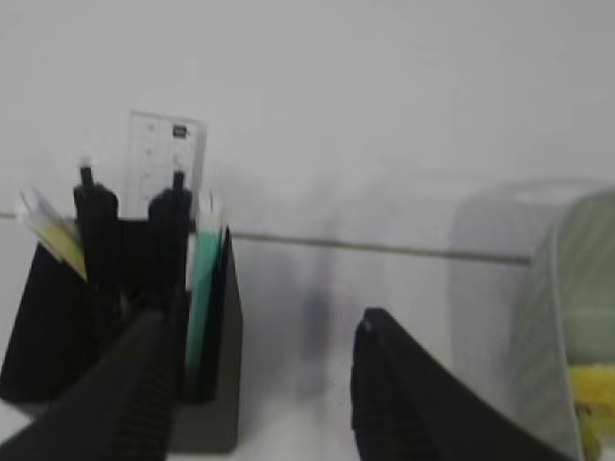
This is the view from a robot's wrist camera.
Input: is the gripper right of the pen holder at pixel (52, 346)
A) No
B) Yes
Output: B) Yes
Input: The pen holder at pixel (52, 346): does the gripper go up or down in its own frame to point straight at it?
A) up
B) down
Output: B) down
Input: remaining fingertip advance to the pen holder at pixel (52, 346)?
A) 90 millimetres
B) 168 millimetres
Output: A) 90 millimetres
